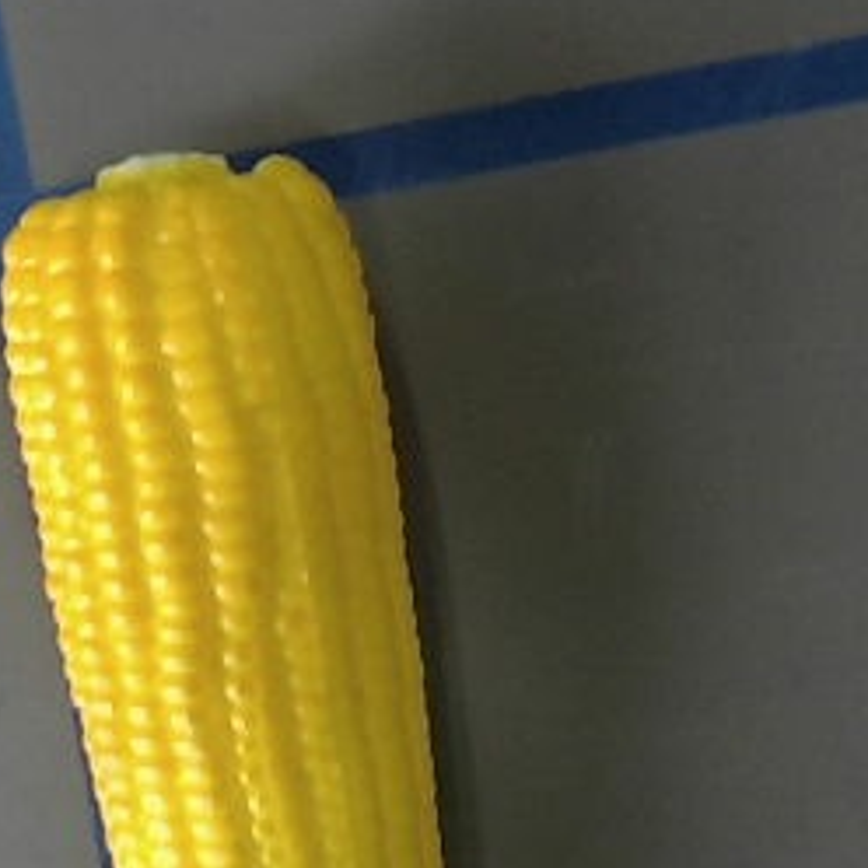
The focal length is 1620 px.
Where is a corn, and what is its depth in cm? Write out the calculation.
Pixel: (197, 397)
Opposite edges: (95, 786), (425, 725)
Size in the image = √((425 - 95)² + (786 - 725)²) = 336 px
Real size ≈ 4.8 cm
Depth = focal length · real size / size in the image = 1620 · 4.8 / 336 = 23.1 cm
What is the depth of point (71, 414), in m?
0.221
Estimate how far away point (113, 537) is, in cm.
22.3
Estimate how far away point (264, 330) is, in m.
0.218
